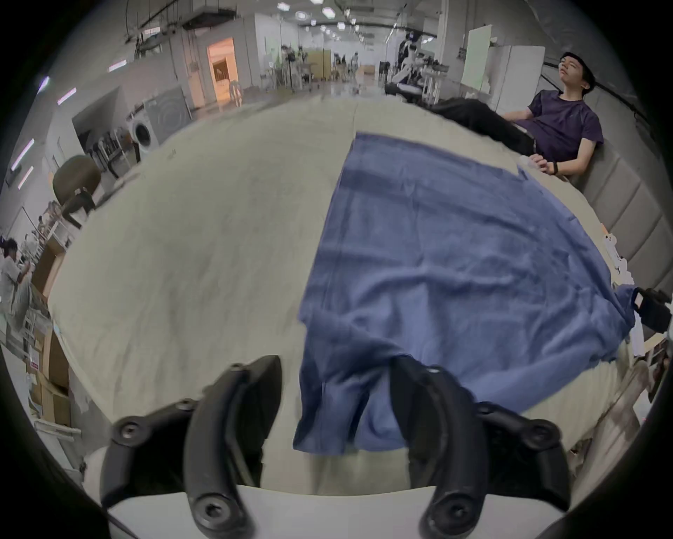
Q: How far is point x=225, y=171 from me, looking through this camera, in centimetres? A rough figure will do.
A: 28cm
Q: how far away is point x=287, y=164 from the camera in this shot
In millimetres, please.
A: 273mm
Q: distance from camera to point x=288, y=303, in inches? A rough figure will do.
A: 6in
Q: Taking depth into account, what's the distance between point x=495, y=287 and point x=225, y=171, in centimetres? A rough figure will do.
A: 41cm
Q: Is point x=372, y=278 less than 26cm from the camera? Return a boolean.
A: true
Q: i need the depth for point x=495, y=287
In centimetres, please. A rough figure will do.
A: 16cm
